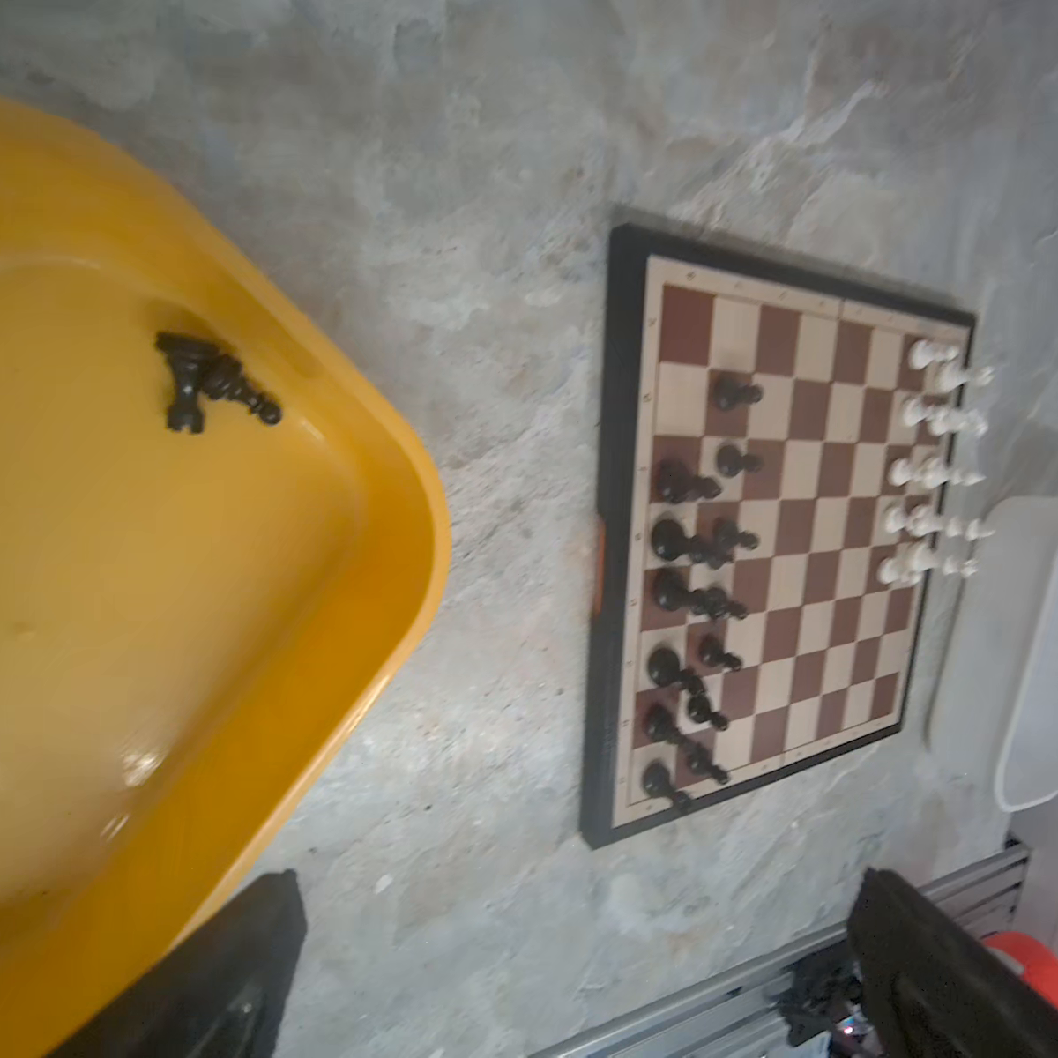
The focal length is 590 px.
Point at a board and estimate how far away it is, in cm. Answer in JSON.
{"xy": [716, 314], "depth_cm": 28.9}
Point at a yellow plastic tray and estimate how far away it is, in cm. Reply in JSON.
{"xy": [93, 619], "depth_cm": 19.8}
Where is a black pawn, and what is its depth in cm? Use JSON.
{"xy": [733, 460], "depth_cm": 30.6}
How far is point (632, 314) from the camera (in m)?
0.265
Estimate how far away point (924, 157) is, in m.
0.366
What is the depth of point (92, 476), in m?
0.190
